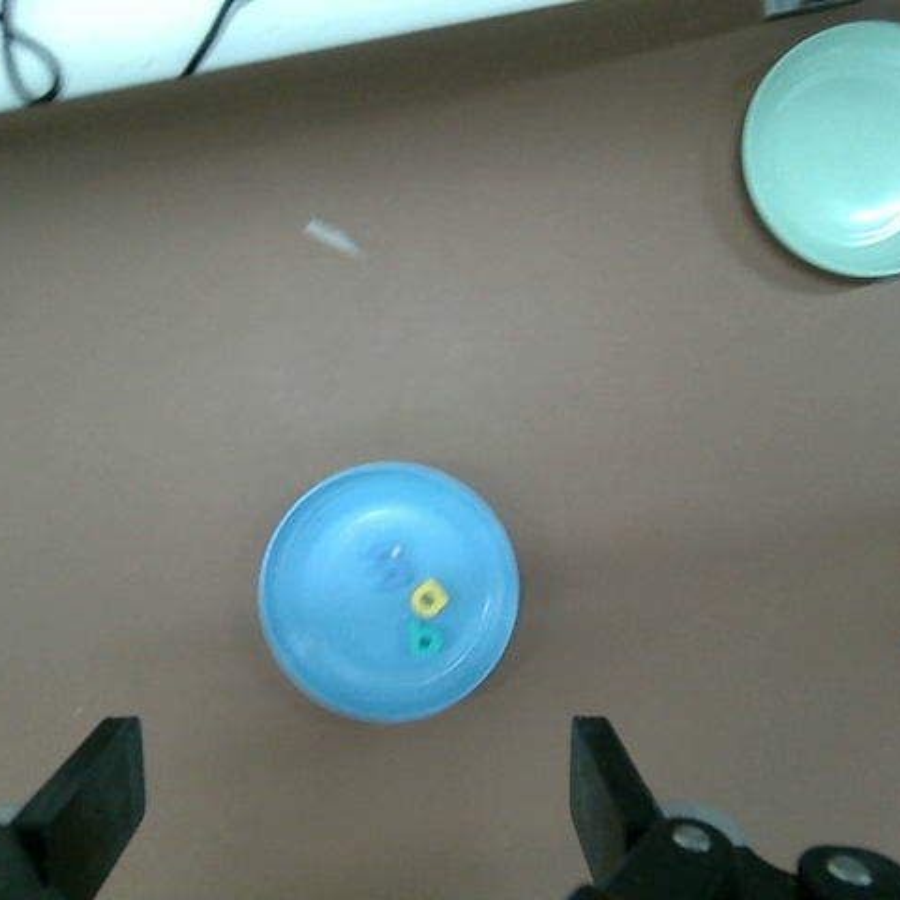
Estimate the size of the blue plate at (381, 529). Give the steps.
Real size ≈ 19.9 cm
Opposite edges: (259, 592), (518, 592)
Size in pixels = 518 − 259 = 259 px
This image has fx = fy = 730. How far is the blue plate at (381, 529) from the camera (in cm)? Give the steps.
Distance = focal length × real size / size in pixels = 730 × 19.9 / 259 = 56.1 cm
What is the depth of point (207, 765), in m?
0.579
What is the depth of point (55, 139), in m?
0.575
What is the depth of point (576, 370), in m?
0.584
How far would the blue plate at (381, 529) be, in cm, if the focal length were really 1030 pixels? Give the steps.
Distance = focal length × real size / size in pixels = 1030 × 19.9 / 259 = 79.1 cm
